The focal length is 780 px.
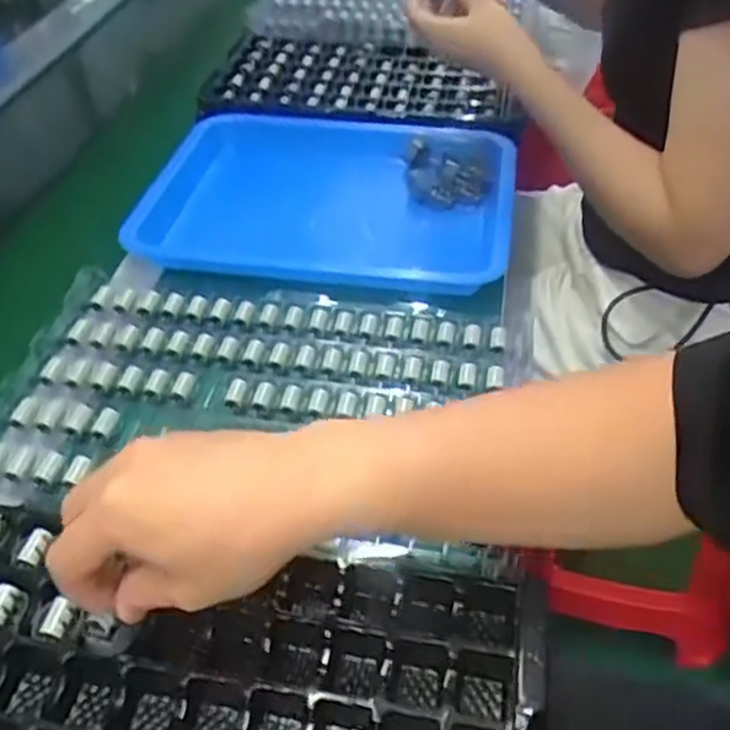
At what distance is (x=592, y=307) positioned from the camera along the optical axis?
0.87 meters

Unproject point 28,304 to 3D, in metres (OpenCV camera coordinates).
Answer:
(-0.940, -0.170, 2.182)

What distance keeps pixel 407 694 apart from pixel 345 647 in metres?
0.04

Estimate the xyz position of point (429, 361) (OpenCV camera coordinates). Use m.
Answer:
(0.047, -0.002, 0.574)

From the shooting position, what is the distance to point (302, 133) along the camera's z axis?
0.82m

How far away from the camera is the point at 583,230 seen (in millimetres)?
961

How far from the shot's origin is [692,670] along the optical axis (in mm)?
1161

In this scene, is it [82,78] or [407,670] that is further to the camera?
[82,78]

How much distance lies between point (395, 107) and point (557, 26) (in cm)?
57.6

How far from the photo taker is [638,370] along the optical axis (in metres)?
0.40

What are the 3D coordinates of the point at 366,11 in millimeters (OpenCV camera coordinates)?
(2, -469, 1036)

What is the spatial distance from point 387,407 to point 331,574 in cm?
14.0

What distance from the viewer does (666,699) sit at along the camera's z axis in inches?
21.25

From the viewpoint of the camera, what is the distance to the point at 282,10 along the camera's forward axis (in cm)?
102.5

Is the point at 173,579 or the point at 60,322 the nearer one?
the point at 173,579

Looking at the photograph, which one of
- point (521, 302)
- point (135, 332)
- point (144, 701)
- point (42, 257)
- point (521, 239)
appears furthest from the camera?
point (42, 257)

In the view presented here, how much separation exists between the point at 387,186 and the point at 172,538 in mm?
512

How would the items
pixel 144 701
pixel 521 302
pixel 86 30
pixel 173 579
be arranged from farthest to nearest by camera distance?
pixel 86 30
pixel 521 302
pixel 144 701
pixel 173 579

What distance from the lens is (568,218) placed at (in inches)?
38.87

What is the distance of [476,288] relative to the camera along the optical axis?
2.070ft

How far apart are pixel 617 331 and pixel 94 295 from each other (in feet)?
1.72

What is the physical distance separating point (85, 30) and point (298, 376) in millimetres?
1675

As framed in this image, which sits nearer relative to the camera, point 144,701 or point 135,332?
point 144,701
